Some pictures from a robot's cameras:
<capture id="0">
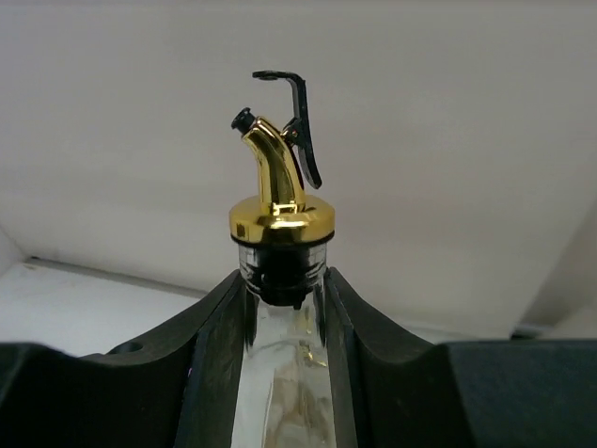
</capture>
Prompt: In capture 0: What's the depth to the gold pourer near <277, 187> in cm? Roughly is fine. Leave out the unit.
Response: 13

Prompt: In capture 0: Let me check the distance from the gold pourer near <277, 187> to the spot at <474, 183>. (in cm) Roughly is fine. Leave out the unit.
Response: 45

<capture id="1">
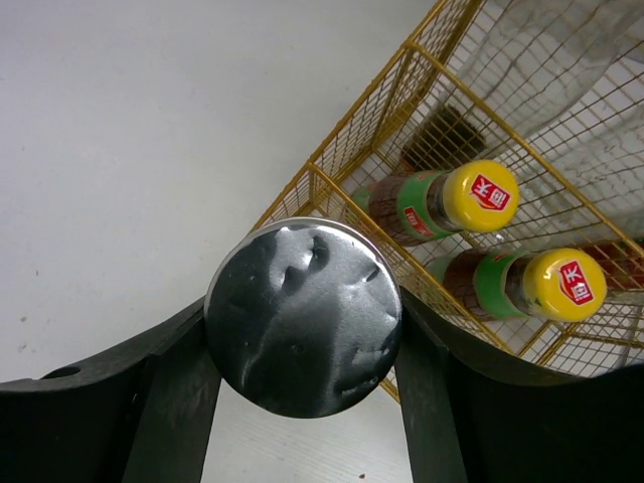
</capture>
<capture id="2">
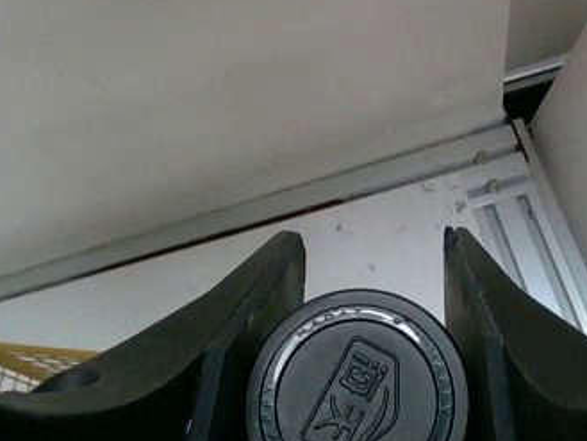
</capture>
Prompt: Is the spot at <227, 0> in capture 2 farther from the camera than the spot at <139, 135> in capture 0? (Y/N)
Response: N.

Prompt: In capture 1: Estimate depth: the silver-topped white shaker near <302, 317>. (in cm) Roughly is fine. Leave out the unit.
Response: 11

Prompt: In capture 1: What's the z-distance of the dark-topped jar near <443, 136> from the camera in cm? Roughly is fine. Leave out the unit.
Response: 26

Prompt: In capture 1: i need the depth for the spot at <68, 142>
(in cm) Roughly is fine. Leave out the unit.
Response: 40

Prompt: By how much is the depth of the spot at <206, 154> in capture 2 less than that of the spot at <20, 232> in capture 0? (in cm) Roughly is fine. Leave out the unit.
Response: 28

